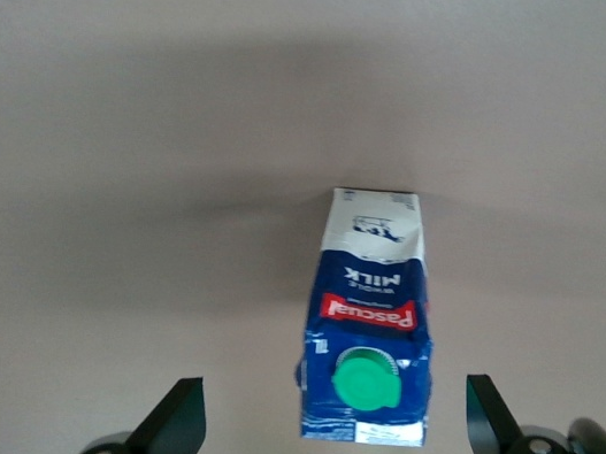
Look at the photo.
Along the approach direction, how far is the carton seen at (369, 323) past the fingertips? Use inches.

3.3

Say whether the arm needs to shift left or right to align with the carton seen at (369, 323).

right

